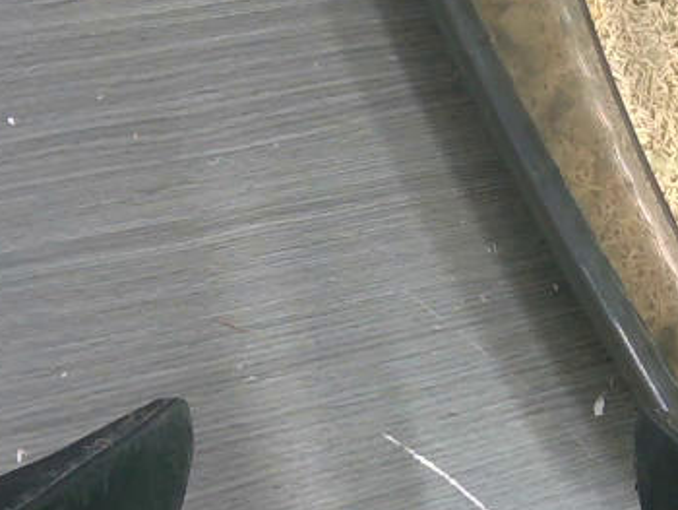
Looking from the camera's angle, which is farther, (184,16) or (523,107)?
(184,16)

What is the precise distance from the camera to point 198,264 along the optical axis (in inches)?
12.59

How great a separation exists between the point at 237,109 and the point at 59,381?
0.439 ft

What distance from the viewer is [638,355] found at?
0.257 meters

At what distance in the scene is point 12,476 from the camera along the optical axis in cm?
10.4

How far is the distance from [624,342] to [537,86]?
9.5cm

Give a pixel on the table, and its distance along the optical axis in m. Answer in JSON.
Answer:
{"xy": [248, 253], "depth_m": 0.323}

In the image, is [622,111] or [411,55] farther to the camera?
[411,55]

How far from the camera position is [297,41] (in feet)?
1.147

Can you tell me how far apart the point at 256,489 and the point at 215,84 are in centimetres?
17.2

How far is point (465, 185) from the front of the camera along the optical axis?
0.338 m

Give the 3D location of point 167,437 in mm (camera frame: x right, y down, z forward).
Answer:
(-30, 33, 137)

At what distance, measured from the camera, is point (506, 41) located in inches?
10.76

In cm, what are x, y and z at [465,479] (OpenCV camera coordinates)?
(5.3, 9.3, 30.5)

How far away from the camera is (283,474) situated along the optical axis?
300mm

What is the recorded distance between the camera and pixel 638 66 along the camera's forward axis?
33.3cm

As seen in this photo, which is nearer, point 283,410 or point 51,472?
point 51,472

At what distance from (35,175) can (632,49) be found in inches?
10.24
